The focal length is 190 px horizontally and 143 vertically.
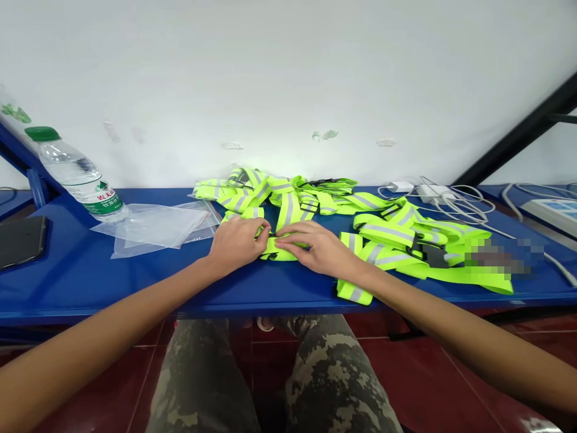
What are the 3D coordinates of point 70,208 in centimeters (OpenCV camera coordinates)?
(-64.1, -3.3, 44.4)

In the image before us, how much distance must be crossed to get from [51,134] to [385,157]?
702mm

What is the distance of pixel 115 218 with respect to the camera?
331 millimetres

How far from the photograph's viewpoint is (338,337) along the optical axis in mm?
453

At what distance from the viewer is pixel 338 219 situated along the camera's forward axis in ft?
1.51

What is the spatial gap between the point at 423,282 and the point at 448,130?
530 millimetres

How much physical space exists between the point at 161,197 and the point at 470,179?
887mm

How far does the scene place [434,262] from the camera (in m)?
0.35

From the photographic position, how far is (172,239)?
29.9 cm

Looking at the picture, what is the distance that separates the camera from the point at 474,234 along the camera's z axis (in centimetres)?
40.6

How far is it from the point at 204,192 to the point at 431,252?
1.474 feet

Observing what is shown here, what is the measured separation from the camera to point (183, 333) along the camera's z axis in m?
0.40

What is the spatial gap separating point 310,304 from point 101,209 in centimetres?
43.6

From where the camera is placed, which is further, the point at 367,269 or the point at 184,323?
the point at 184,323

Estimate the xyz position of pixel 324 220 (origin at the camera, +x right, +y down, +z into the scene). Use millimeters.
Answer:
(78, 12, 457)

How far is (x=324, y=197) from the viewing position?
48.7 cm

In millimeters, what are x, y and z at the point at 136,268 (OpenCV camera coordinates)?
(-504, 229, 542)

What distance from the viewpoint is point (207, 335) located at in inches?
15.86

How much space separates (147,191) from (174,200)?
0.08 m
